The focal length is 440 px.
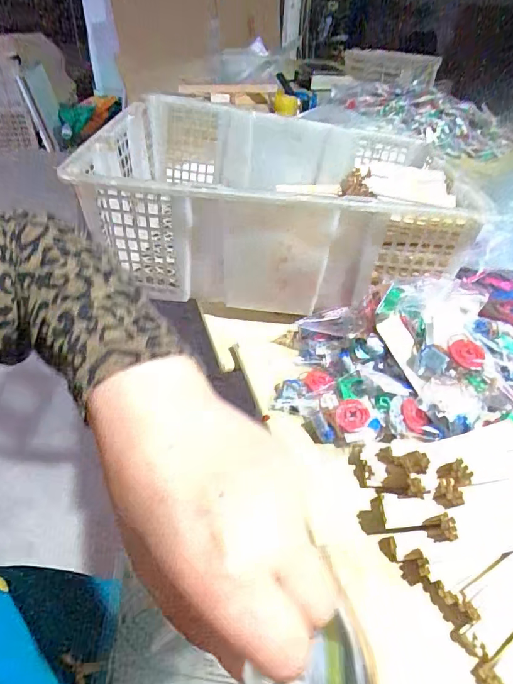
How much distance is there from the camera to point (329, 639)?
22.4 centimetres

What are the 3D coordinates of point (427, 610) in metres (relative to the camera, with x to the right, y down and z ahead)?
(0.128, 0.200, 0.331)

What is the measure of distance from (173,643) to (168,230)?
0.395 meters

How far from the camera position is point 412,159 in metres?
0.755

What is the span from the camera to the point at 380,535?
37.0 cm

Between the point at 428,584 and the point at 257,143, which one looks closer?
the point at 428,584

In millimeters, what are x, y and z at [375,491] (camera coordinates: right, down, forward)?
(108, 135, 401)

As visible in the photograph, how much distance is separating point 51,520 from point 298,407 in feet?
3.119

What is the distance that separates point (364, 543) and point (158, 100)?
67.5 centimetres

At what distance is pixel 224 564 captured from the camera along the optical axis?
0.159m

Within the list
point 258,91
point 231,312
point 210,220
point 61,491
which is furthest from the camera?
point 258,91

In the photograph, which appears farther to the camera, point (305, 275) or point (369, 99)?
point (369, 99)

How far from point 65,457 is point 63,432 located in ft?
0.606

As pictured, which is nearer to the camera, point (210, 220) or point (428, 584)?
point (428, 584)

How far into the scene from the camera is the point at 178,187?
0.455 metres

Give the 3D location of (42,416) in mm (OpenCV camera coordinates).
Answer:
(-675, 235, 1399)

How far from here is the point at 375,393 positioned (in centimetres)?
44.0

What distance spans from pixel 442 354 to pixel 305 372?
0.145m

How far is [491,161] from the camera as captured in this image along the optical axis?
1.290m

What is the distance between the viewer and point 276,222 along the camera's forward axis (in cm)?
48.1

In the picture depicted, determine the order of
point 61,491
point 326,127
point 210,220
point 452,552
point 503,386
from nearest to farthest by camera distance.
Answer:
point 452,552, point 503,386, point 210,220, point 326,127, point 61,491

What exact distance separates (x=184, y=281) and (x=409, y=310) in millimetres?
277

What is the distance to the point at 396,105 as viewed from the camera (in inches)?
51.34
